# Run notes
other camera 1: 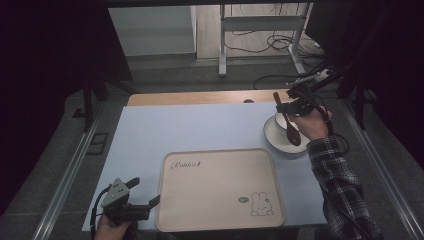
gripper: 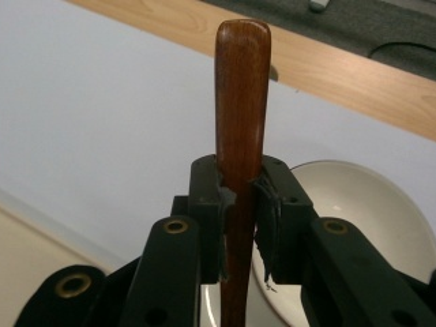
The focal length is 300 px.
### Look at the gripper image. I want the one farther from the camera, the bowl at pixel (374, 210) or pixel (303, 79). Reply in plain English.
Of the bowl at pixel (374, 210) and pixel (303, 79), the more remote from the camera is pixel (303, 79).

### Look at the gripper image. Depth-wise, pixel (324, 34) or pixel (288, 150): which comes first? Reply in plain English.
Between pixel (324, 34) and pixel (288, 150), the one that comes first in depth is pixel (288, 150).

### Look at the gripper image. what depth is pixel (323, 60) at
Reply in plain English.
Pixel (323, 60) has a depth from the camera of 0.366 metres.

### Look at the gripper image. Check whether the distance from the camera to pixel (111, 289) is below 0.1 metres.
yes

